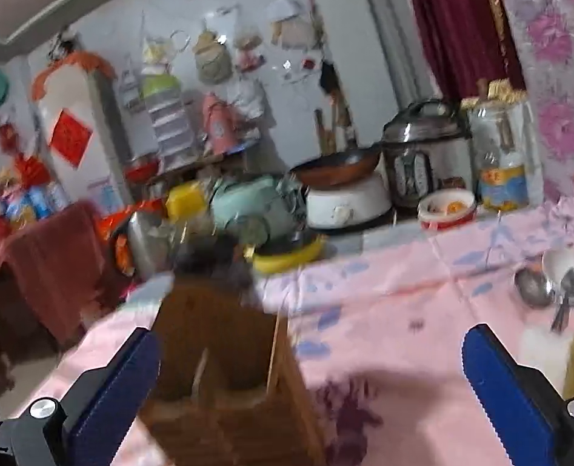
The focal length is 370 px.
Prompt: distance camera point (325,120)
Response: I'd say 2404 millimetres.

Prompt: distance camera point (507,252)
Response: I'd say 530 millimetres.

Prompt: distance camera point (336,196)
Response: I'd say 910 millimetres.

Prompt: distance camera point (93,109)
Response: I'd say 2203 millimetres.

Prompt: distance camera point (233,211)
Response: I'd say 967 millimetres.

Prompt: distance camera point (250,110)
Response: I'd say 2335 millimetres.

